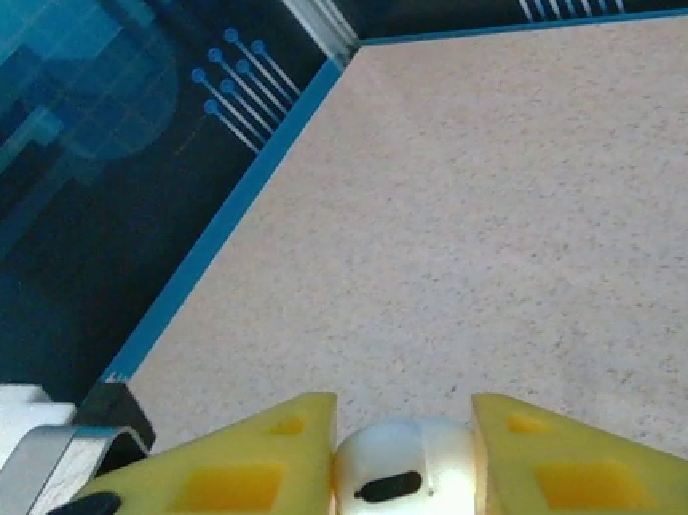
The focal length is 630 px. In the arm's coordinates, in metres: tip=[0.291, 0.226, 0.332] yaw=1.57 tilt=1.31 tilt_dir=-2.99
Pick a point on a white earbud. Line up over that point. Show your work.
White earbud: pixel (403, 469)
Going straight down, the gripper lands at: (405, 427)
Error right in the picture ~ 0.003 m
Error up in the picture ~ -0.009 m
Picture right, in the arm's axes = (cos(yaw), sin(yaw)) = (cos(1.57), sin(1.57)) = (0.001, 1.000)
Picture up, in the arm's axes = (-sin(yaw), cos(yaw)) = (-1.000, 0.001)
Move = error right * picture right + error up * picture up = 0.003 * (0.001, 1.000) + (-0.009) * (-1.000, 0.001) = (0.009, 0.003) m
Target = tip + move = (0.291, 0.226) + (0.009, 0.003) = (0.300, 0.229) m
Distance to move = sqrt(0.009**2 + 0.003**2) = 0.009 m
Lined up already (within 0.02 m)? 0.009 < 0.02, so yes
